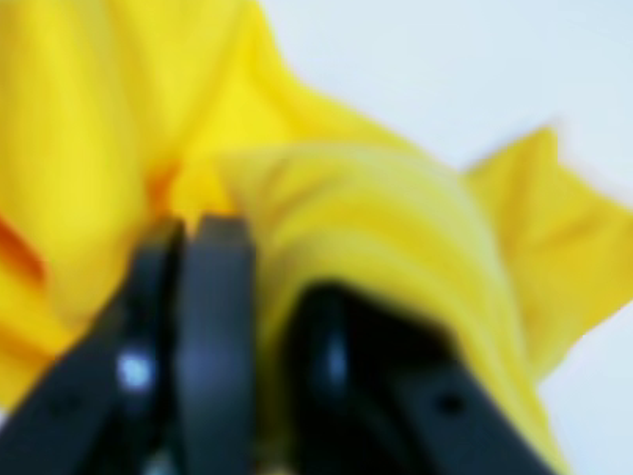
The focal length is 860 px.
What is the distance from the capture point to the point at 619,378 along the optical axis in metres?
0.354

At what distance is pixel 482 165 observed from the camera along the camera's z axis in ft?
1.285

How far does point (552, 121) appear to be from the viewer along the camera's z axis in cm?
41.8

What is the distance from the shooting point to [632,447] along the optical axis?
1.111 ft

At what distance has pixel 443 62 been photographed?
0.429 meters

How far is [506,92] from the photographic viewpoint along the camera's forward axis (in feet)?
1.393

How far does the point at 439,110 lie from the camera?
1.354 feet

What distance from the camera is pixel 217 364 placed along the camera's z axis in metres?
0.089

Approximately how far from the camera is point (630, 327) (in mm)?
366
